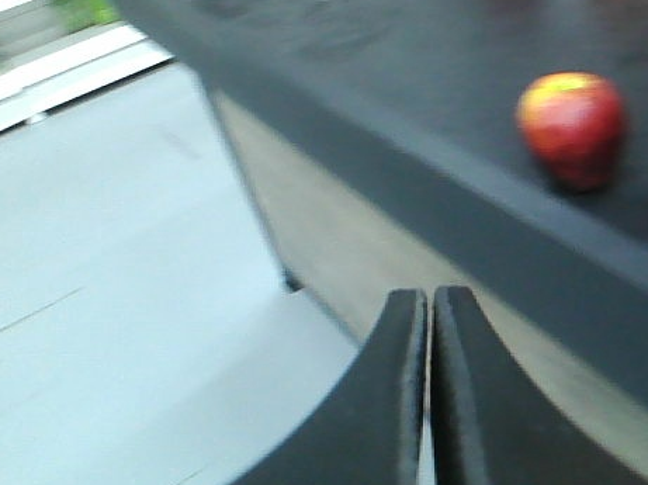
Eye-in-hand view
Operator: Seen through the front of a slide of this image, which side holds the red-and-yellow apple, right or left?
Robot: right
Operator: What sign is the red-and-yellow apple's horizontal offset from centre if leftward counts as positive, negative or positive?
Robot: negative
